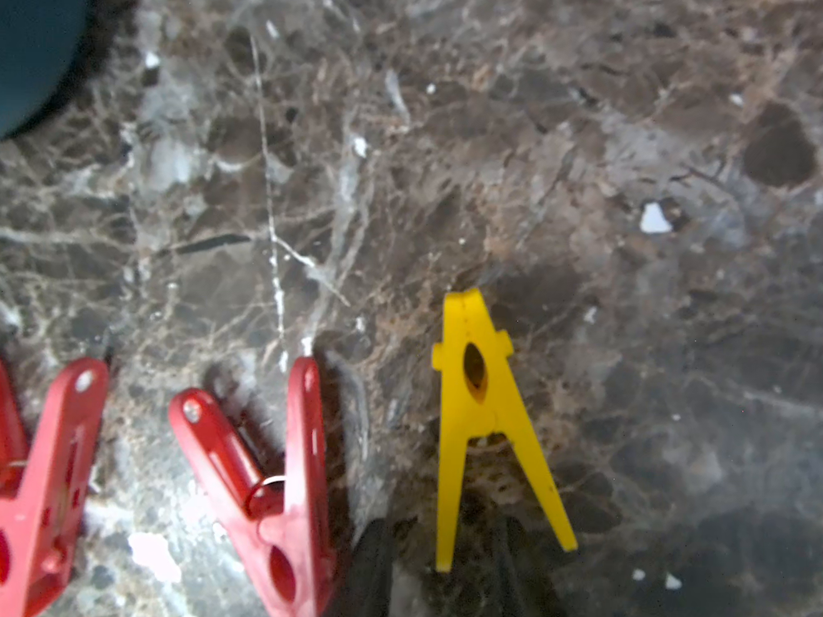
How much should the hand move in the plane at right angles to the fingers to point right at the yellow clothespin at <486, 413>, in inches?
Answer:
0.4 inches to the right, 1.2 inches up
What's the depth to the yellow clothespin at <486, 413>, in inches?
Answer:
3.4 inches
